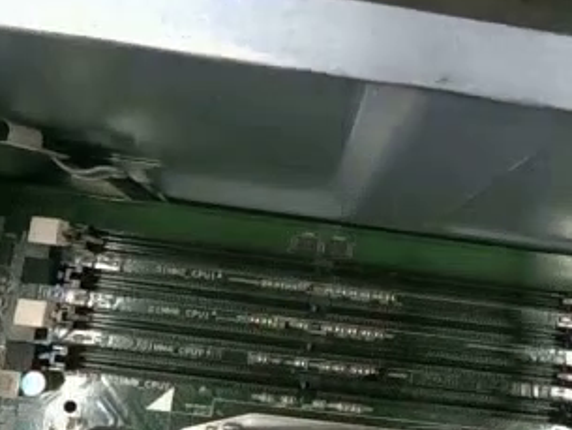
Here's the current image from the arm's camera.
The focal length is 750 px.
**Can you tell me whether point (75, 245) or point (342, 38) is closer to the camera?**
point (342, 38)

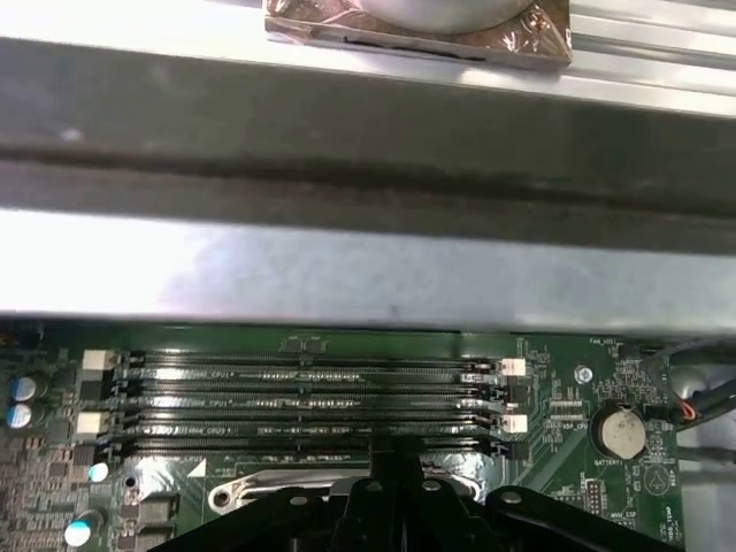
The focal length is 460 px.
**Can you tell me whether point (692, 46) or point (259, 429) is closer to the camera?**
point (259, 429)

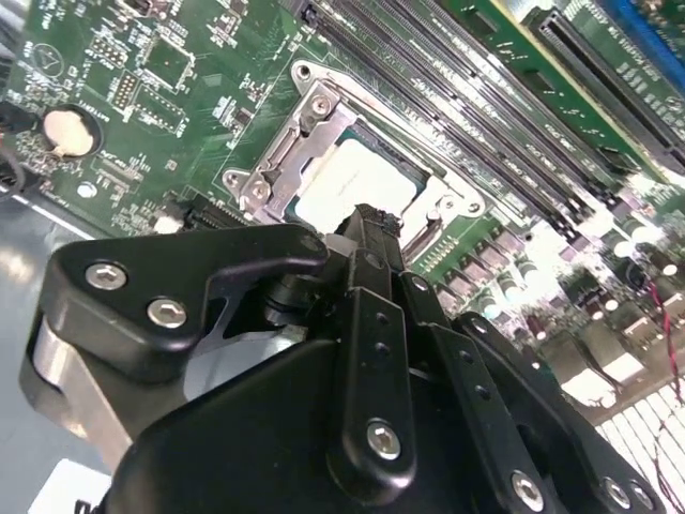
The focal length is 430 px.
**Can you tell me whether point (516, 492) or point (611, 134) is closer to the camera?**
point (516, 492)

